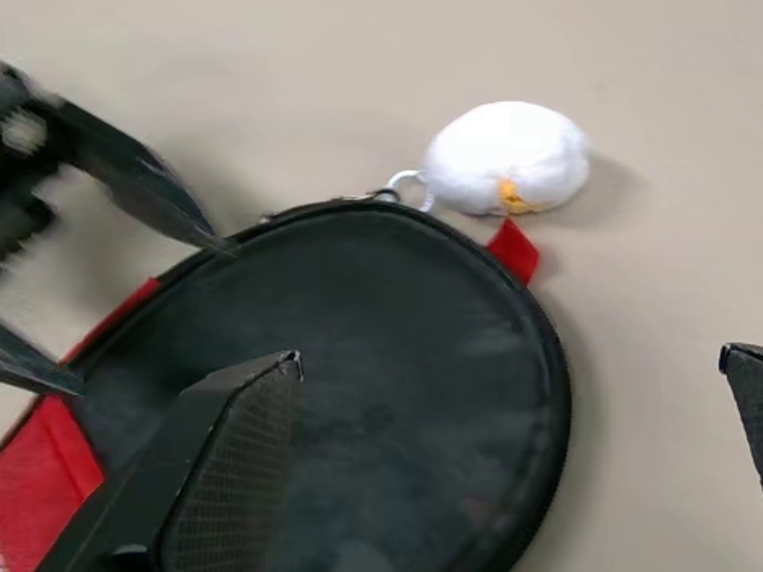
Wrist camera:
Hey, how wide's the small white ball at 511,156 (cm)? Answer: 7.0 cm.
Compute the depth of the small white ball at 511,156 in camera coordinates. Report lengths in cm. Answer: 26.6 cm.
